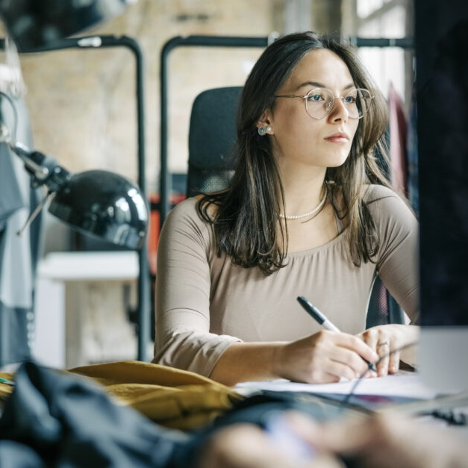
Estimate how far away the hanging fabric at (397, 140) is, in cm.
248.6
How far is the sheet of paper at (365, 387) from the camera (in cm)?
83.6
